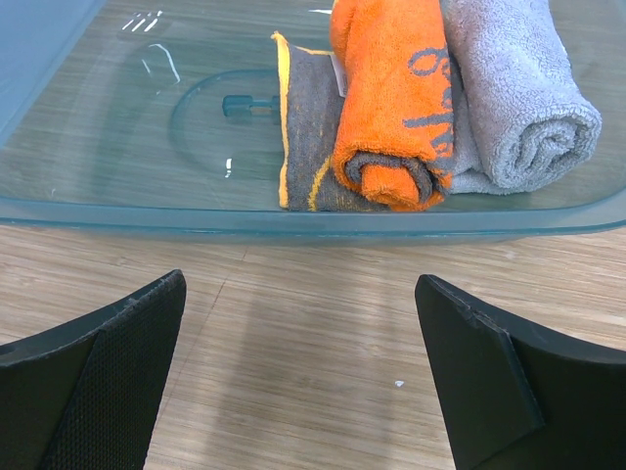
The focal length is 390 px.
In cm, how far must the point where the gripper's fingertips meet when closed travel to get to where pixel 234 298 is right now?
7.3

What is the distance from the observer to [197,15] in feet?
1.03

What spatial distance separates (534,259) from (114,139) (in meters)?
0.28

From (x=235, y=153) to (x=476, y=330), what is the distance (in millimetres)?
194

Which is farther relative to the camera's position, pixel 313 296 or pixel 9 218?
pixel 313 296

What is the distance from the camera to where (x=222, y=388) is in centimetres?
18.7

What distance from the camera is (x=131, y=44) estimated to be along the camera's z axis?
301 mm

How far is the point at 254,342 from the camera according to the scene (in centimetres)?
19.7

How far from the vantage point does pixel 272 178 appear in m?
0.24

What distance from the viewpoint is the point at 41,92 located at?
27.7cm

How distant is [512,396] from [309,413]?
118mm

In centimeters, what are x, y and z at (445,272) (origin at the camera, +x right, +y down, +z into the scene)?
(7.3, 2.0, 21.2)

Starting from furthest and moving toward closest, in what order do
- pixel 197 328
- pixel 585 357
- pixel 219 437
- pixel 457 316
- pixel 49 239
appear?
pixel 49 239 → pixel 197 328 → pixel 219 437 → pixel 457 316 → pixel 585 357

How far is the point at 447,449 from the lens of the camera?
0.17 meters

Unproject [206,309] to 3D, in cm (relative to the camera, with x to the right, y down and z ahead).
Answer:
(-5.7, 3.9, 20.6)

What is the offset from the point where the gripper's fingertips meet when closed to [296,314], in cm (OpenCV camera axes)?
(-0.6, 2.3, 5.4)

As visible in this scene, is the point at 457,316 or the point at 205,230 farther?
the point at 205,230

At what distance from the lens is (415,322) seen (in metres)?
0.20

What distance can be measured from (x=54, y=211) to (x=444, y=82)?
0.19 meters

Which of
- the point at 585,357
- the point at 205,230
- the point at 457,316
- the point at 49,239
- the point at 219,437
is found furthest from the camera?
the point at 49,239

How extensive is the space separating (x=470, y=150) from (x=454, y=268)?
6.7 cm

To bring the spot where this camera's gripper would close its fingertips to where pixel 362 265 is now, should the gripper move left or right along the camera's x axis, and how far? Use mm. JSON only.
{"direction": "right", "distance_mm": 30}

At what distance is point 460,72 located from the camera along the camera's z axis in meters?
0.22

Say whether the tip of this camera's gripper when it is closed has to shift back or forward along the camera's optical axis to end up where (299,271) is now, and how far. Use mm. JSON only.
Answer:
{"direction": "forward", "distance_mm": 65}

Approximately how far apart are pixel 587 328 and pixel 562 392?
0.16 meters

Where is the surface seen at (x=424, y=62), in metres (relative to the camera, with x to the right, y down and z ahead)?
(0.056, -0.088, 0.191)

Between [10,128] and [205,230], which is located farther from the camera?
[10,128]
